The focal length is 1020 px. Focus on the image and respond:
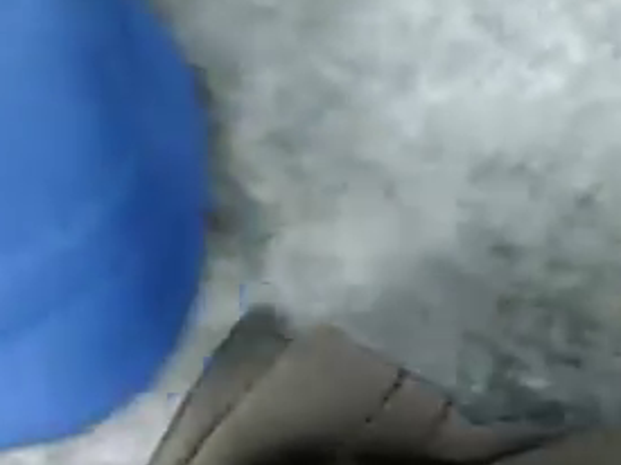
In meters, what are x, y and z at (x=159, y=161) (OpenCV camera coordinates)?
(-0.013, -0.006, 0.091)

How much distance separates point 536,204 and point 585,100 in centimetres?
1.2

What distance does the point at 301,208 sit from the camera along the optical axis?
10.6cm

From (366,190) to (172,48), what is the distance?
24 millimetres

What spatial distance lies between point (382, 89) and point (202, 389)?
4.0cm

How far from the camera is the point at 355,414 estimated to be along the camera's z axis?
0.377 feet

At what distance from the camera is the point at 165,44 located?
9.5 centimetres

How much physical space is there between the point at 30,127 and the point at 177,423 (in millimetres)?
49

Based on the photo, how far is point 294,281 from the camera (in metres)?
0.110

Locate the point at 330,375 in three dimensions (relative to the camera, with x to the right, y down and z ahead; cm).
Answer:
(0.2, 1.6, 11.4)

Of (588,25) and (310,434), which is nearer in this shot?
(588,25)

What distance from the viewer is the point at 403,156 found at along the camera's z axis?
0.102 m

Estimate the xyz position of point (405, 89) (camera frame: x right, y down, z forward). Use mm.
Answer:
(9, -14, 100)

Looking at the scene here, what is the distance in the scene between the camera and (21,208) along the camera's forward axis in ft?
0.262

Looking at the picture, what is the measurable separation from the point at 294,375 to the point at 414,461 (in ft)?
0.057

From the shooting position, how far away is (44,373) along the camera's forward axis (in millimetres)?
86

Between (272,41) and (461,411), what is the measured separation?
0.047 m

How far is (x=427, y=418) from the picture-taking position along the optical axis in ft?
0.377

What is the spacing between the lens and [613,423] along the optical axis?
0.114 metres
